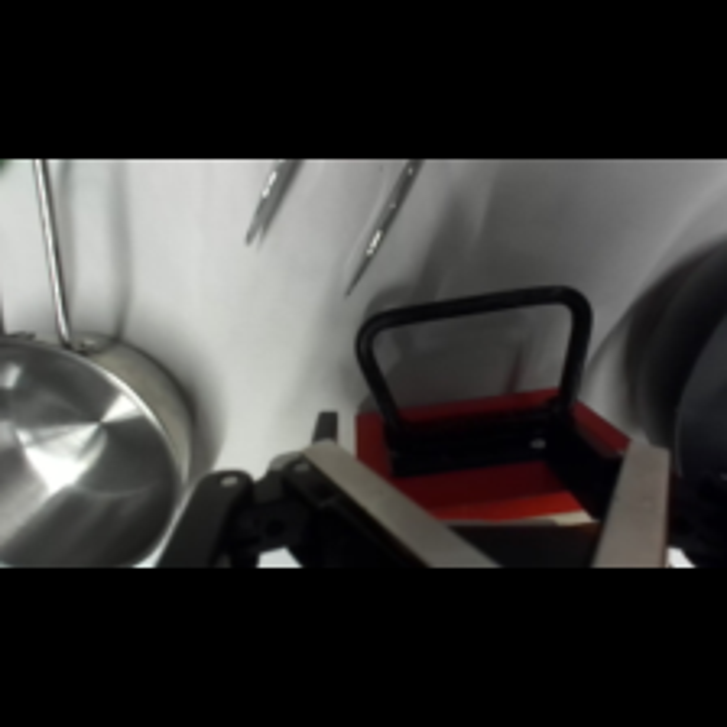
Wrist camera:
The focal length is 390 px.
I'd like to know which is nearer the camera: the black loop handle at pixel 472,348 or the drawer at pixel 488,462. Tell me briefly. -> The drawer, it seems.
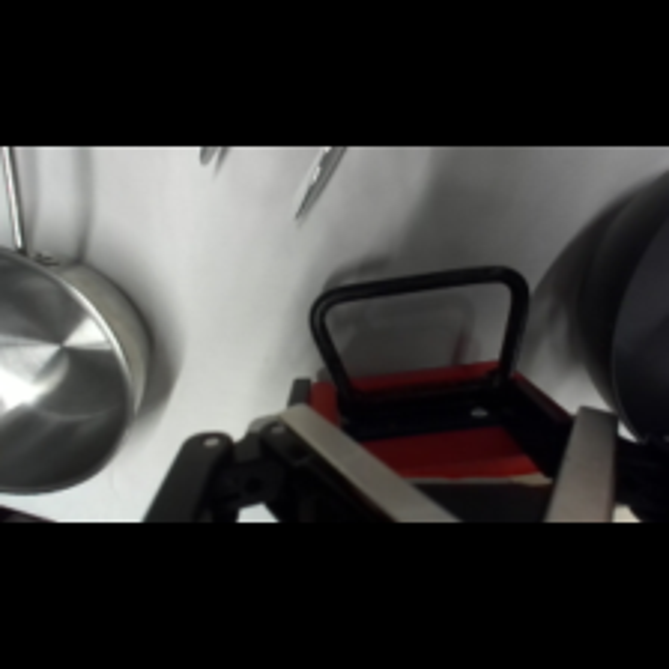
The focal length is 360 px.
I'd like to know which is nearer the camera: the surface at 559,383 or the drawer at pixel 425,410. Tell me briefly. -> The drawer at pixel 425,410, it seems.
